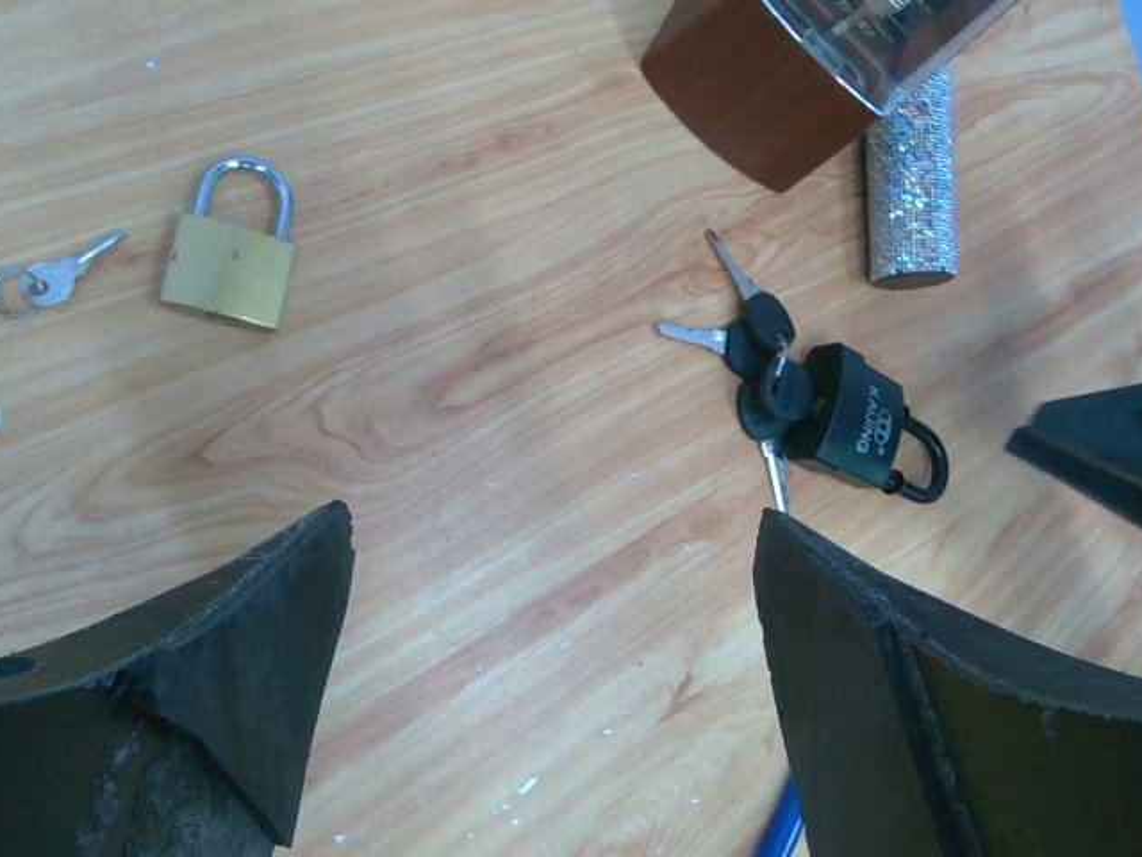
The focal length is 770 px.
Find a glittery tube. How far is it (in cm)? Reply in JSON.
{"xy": [910, 141], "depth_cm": 36.6}
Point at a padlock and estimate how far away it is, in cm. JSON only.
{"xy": [227, 263], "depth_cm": 25.1}
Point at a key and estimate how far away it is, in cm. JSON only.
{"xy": [727, 340], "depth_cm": 34.5}
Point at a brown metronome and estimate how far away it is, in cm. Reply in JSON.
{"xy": [775, 72], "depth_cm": 30.9}
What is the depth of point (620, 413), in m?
0.323
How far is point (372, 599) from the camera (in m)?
0.274
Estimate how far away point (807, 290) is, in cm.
37.4
